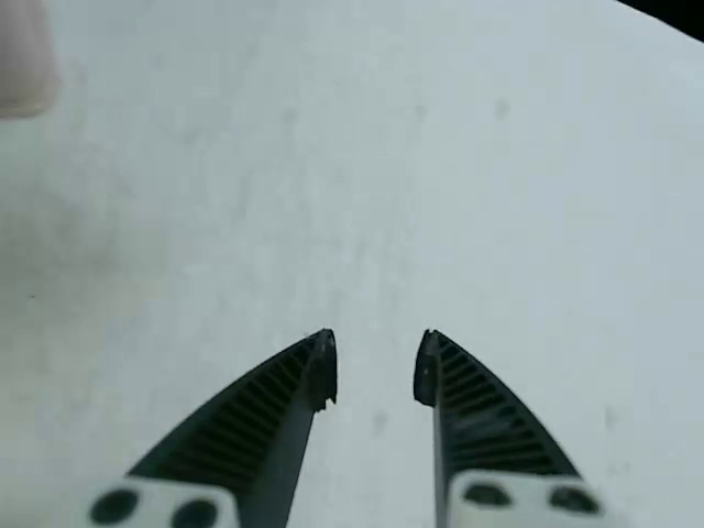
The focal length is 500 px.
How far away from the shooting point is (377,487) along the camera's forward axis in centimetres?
28.0

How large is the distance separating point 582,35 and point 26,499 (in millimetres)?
479

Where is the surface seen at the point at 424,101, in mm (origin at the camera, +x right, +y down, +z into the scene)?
(54, -107, 347)

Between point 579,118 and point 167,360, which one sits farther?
point 579,118

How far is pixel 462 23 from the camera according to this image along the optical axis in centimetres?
37.0

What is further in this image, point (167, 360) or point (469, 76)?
point (469, 76)

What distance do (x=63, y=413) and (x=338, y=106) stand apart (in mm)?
234

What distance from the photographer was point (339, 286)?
0.301 meters

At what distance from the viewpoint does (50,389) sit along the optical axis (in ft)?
0.799

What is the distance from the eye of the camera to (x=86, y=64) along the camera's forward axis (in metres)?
0.282

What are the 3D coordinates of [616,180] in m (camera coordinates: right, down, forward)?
(0.207, -0.058, 0.384)

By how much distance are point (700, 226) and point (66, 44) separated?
0.465 metres

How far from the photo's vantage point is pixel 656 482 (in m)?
0.334

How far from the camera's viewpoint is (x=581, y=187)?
372 mm

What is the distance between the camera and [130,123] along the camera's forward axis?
28.3 cm

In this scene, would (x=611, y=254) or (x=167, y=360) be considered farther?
(x=611, y=254)

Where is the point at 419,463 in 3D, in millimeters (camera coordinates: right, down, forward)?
(43, 120, 291)

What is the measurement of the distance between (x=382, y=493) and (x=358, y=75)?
26.0cm

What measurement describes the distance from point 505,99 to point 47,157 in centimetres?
30.0

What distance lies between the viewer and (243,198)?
293 millimetres

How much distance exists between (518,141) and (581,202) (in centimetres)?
6.5
